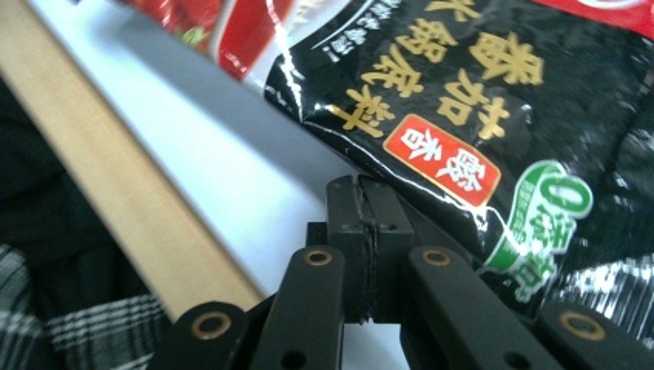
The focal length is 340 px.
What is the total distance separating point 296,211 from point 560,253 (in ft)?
0.285

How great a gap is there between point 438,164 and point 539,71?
41 mm

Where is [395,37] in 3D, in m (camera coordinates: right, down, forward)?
(0.022, -0.046, 0.104)

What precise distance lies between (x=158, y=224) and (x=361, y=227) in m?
0.103

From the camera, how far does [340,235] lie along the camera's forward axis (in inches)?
3.00

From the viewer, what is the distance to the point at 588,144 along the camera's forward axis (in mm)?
88

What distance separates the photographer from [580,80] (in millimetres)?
94

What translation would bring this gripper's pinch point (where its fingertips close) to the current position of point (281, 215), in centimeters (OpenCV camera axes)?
(-2.7, 0.6, 2.3)

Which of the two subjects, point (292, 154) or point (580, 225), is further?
point (292, 154)

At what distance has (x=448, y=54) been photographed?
0.099m

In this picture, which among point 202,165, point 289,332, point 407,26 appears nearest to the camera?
point 289,332

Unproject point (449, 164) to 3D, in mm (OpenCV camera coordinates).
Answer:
(33, -6, 91)

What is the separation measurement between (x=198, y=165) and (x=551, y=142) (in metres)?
0.126

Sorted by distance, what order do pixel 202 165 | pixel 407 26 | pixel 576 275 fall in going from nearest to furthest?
pixel 576 275 → pixel 407 26 → pixel 202 165

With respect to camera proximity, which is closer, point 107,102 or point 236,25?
point 236,25

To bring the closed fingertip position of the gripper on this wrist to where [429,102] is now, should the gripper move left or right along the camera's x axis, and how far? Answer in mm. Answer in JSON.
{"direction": "right", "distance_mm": 21}

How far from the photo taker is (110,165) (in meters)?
0.150

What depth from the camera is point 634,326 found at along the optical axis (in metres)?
0.081

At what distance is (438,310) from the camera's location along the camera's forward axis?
0.056 metres

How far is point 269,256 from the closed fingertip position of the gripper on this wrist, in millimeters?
42

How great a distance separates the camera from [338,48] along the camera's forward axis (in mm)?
106

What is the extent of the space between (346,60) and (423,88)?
0.025 metres

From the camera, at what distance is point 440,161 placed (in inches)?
3.59

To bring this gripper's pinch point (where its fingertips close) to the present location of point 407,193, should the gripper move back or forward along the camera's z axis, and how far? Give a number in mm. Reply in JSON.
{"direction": "back", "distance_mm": 20}

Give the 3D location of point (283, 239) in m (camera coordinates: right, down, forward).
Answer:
(-0.017, 0.022, 0.131)

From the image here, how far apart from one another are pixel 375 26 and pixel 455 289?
0.275 feet

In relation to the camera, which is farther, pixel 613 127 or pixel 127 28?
pixel 127 28
